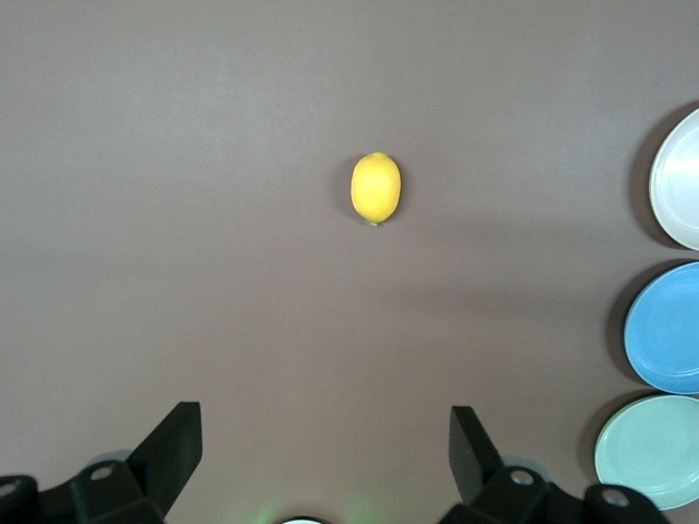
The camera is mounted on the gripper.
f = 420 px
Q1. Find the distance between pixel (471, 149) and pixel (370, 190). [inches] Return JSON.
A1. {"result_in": 6.1}

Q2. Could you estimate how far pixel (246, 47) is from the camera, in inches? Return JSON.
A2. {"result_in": 21.1}

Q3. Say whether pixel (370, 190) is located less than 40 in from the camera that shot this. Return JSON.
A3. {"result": true}

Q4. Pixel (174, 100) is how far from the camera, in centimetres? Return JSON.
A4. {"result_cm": 55.4}

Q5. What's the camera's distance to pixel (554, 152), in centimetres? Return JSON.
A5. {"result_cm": 55.7}

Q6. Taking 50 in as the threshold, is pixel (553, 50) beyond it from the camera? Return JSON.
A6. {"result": false}

